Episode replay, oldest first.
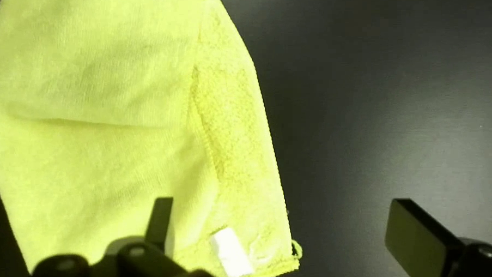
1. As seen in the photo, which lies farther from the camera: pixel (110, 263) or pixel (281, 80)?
Pixel (281, 80)
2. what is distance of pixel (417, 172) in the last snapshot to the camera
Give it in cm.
29.3 centimetres
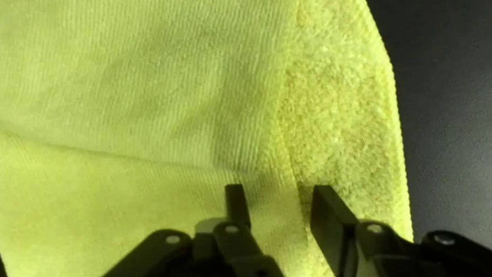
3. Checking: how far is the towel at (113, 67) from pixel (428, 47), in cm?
12.5 centimetres
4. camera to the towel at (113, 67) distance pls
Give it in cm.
15.8 centimetres
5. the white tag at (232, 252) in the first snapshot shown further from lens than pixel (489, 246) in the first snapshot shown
Yes
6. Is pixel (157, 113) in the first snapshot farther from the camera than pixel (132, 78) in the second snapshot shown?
Yes
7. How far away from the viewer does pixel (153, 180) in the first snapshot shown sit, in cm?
27.4 centimetres
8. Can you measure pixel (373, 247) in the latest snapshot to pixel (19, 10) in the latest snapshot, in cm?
15.8 centimetres
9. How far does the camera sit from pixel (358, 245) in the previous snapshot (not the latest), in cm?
29.7 centimetres
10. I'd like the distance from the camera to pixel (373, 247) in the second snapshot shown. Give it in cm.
11.9 centimetres
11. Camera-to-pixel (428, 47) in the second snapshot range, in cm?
16.6 centimetres
